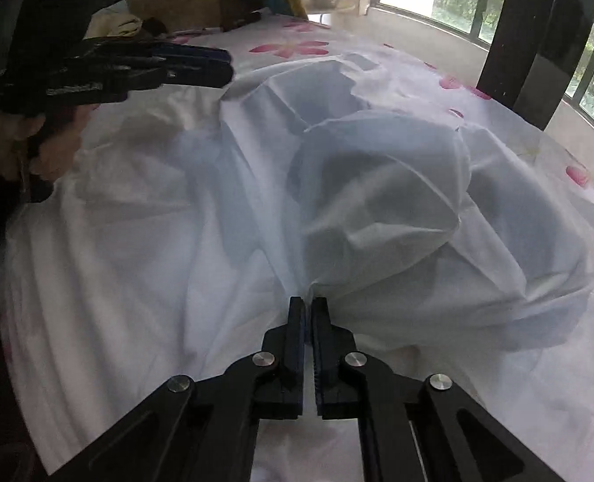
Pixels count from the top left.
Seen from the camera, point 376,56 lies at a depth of 0.285 meters.
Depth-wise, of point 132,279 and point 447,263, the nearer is point 447,263.
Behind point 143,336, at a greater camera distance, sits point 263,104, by 0.042 meters.
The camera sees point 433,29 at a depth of 1.139 meters.
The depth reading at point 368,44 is 0.309 meters.
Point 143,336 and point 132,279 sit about 0.036 meters from each other.
